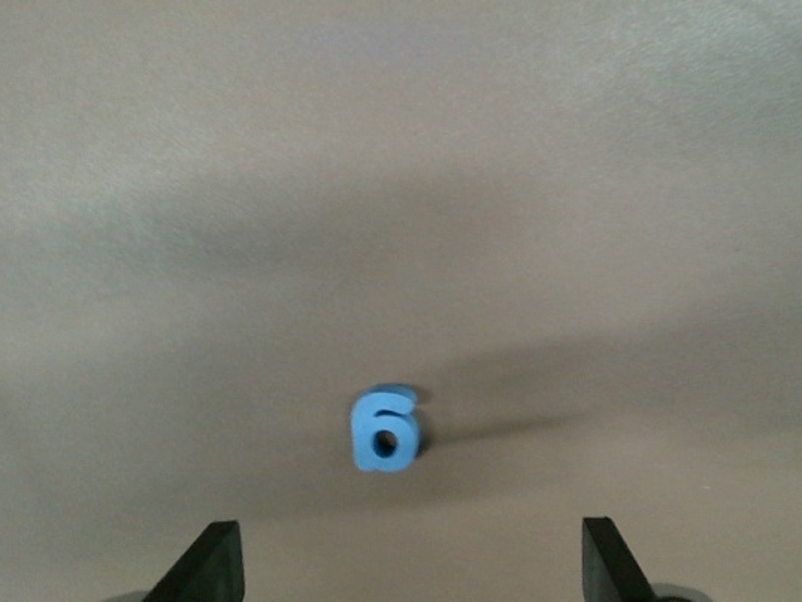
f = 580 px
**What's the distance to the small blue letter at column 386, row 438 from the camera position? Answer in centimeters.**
Somewhere near 22 cm.

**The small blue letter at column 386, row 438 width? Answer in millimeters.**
About 25 mm.

